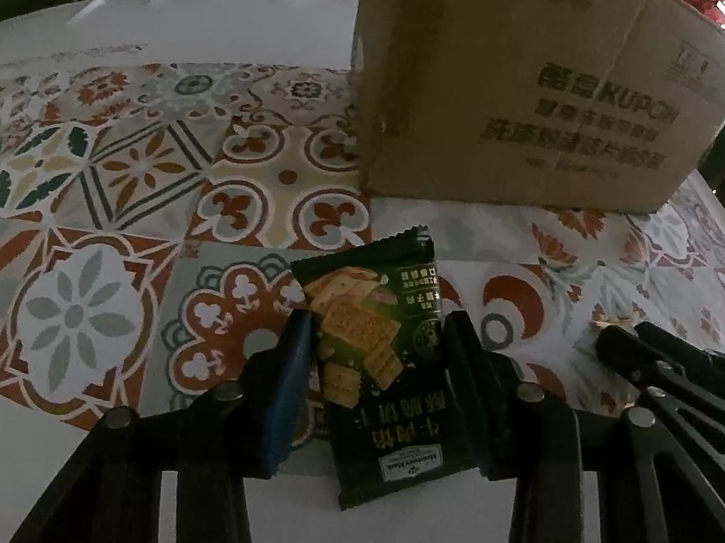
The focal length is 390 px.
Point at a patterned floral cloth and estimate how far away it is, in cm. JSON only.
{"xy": [92, 239], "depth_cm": 15.7}
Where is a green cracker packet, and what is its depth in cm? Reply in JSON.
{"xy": [395, 431], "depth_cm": 10.7}
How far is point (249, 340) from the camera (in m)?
0.143
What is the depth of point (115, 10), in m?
0.385
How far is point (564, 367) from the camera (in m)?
0.154
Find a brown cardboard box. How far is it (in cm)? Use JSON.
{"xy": [524, 70], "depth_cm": 14.7}
